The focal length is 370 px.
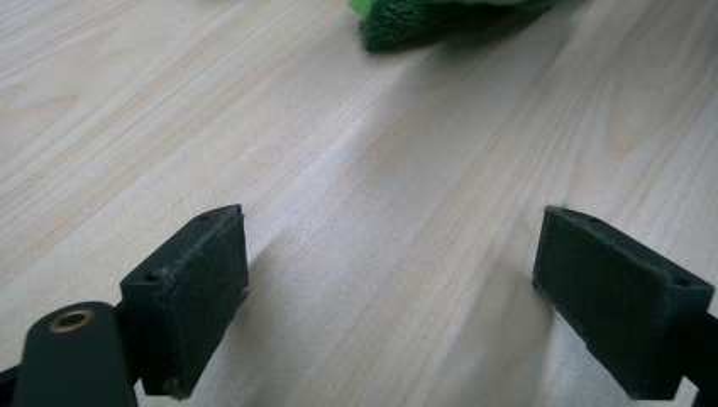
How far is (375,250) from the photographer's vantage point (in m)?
0.108

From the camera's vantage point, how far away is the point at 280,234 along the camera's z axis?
0.110 metres

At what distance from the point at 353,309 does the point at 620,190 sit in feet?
0.306

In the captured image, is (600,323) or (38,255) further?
(38,255)

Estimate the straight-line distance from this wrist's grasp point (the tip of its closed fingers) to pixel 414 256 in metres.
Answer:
0.012

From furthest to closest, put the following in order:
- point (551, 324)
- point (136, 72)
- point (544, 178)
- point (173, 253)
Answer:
1. point (136, 72)
2. point (544, 178)
3. point (551, 324)
4. point (173, 253)

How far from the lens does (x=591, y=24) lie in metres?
0.155

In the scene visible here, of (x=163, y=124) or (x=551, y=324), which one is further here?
(x=163, y=124)

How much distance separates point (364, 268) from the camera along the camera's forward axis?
105 mm

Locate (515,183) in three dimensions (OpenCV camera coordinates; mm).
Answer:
(50, -6, 118)

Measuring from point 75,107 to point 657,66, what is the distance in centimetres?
22.2

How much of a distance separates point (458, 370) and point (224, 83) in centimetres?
12.4

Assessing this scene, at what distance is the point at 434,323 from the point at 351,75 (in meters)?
0.094

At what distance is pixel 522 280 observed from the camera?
4.08 inches

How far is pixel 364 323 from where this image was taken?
0.098 metres

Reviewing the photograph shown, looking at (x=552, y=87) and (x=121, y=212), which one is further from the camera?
(x=552, y=87)

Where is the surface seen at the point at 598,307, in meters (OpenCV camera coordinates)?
(0.044, 0.019, 0.067)

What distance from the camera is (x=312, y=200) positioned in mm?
115

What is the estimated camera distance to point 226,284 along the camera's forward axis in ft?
0.260

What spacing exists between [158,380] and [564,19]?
0.189 metres

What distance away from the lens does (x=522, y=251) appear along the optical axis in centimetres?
10.7

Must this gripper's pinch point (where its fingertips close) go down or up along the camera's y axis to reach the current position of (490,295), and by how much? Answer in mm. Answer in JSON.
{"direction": "down", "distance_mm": 18}

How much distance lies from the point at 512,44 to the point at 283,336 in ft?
0.455

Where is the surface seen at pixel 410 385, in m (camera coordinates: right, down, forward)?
(0.013, 0.045, 0.091)

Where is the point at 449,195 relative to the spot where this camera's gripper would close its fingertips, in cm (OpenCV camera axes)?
(1.9, -1.0, 0.3)

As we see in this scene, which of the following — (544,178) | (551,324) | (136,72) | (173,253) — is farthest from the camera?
(136,72)

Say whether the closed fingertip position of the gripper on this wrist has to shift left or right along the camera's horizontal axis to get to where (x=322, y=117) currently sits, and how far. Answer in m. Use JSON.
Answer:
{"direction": "left", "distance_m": 0.023}
